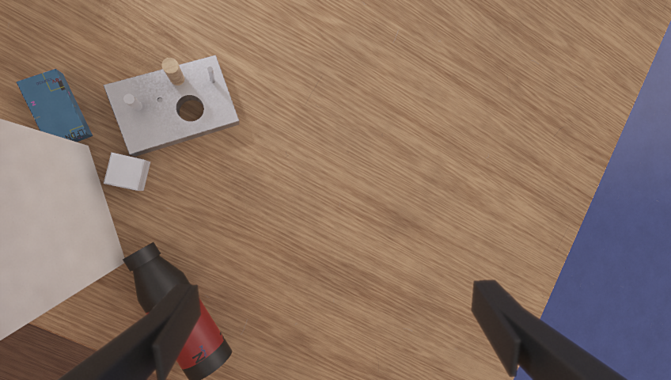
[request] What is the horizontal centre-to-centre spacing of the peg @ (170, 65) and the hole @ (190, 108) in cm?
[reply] 3
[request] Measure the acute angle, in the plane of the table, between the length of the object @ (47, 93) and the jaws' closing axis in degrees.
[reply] 67
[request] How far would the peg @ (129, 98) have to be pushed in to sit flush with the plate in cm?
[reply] 3
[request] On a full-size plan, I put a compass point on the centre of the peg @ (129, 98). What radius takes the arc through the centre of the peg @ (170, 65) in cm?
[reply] 4
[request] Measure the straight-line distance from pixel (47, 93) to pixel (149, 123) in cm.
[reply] 9
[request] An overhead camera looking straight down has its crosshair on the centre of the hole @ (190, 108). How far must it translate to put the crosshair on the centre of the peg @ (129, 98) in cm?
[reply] 5
